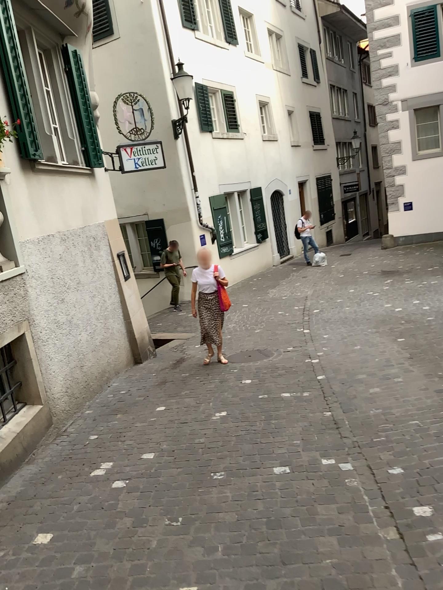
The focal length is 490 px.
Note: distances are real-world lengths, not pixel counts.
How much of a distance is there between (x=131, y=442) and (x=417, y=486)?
2.29m

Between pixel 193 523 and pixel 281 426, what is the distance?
4.96 feet

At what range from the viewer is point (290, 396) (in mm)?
4891

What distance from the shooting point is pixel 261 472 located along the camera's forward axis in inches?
132

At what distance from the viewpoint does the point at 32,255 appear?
471 centimetres

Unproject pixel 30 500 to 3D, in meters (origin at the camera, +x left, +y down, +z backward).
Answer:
(1.29, 1.39, -3.31)

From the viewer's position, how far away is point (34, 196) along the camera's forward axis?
4820 millimetres

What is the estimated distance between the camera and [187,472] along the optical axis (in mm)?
3477

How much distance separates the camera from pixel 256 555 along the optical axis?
8.16 feet

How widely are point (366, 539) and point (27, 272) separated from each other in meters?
3.51

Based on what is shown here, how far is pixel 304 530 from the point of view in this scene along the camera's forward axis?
8.69 feet

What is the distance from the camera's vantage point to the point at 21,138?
4531mm

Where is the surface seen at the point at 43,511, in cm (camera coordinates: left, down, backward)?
(114, 139, -314)

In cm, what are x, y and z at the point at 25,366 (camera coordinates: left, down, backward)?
(176, 65, -439)

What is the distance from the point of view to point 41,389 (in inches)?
176

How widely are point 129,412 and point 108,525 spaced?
6.96 ft

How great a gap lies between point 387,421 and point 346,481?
995 mm
